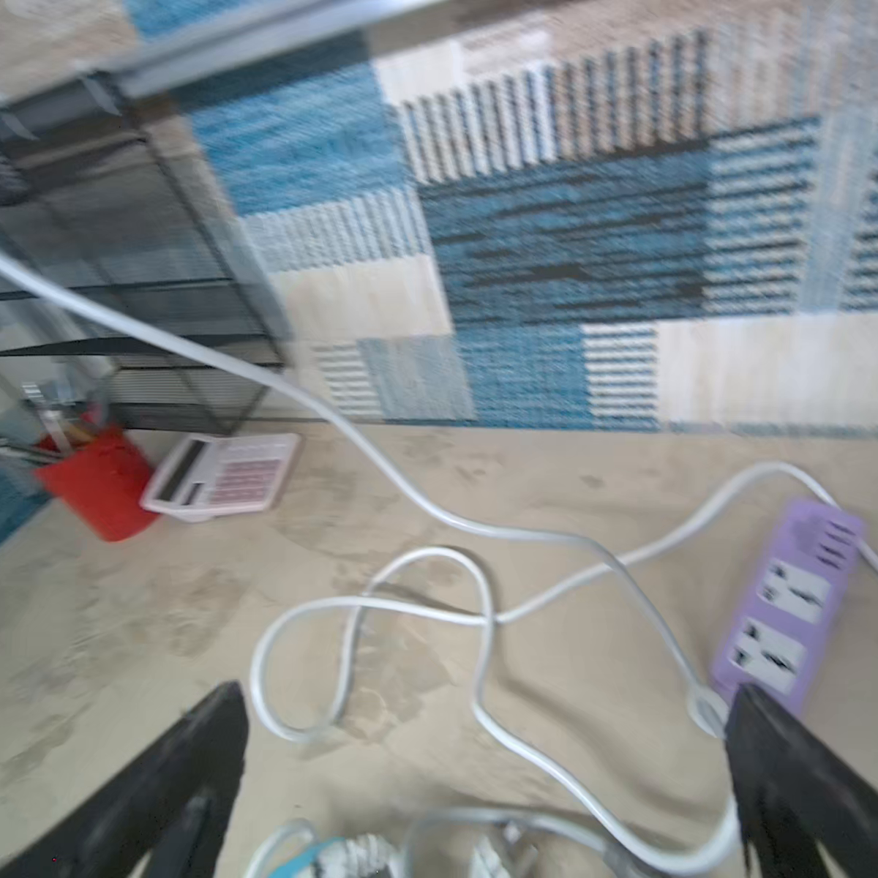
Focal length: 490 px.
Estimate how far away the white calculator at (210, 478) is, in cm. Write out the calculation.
Actual span ≈ 15.8 cm
Edge pixels: (152, 478), (286, 478)
Span in pixels = 286 − 152 = 134 px
Depth = focal length × actual span ÷ span in pixels = 490 × 15.8 ÷ 134 = 57.8 cm
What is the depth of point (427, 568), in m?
0.455
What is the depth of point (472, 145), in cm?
41.7
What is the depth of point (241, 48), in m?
0.386
